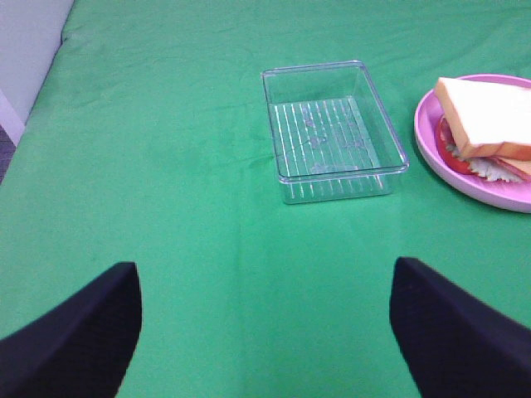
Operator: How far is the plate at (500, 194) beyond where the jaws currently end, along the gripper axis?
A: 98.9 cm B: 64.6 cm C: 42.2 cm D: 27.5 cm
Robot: D
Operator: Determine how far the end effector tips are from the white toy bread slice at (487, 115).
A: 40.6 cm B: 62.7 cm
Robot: A
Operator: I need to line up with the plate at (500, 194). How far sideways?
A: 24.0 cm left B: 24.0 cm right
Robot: B
